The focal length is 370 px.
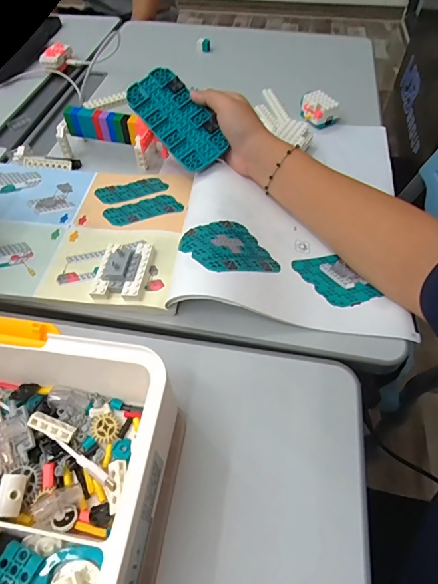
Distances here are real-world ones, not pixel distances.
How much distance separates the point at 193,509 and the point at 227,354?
0.404ft

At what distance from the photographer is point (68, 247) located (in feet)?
1.298

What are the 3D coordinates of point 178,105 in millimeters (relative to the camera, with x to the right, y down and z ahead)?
(-46, -214, 428)

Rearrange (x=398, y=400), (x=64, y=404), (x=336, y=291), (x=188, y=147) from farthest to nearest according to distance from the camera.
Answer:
(x=398, y=400) > (x=188, y=147) > (x=336, y=291) > (x=64, y=404)

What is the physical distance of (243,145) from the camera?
1.301 feet

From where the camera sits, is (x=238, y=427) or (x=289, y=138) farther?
(x=289, y=138)

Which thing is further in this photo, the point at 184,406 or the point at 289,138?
the point at 289,138

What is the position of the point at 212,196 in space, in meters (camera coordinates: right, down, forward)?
(-0.008, -0.103, 0.403)

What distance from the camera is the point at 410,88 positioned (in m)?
1.127

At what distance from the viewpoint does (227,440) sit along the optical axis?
0.286 m

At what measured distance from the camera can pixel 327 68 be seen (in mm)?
757

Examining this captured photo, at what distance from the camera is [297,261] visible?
0.386m

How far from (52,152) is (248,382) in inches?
16.27

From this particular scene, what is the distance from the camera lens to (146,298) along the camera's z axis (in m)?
0.350

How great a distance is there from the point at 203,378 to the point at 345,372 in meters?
0.121

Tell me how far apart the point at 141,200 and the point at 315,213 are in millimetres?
199

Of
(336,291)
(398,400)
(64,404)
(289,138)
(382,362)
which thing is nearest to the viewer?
(64,404)

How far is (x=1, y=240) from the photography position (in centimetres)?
40.3

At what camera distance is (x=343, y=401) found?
304 millimetres

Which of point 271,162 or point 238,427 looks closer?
point 238,427

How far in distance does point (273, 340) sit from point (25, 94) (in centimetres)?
58.7

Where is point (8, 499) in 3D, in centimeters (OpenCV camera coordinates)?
(-13.4, 13.2, 23.7)

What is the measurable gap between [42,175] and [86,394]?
0.315 metres
